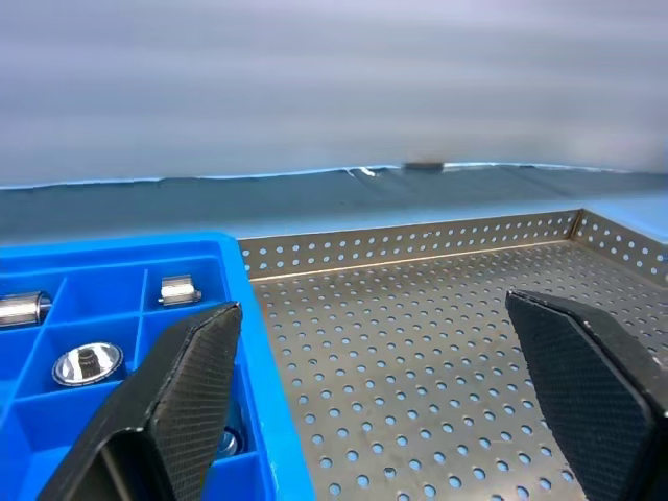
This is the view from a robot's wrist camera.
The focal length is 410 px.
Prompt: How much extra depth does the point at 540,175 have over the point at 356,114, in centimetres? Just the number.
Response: 13.4

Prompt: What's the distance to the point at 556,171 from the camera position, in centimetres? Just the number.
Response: 74.5

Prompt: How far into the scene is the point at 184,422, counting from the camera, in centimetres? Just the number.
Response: 7.0

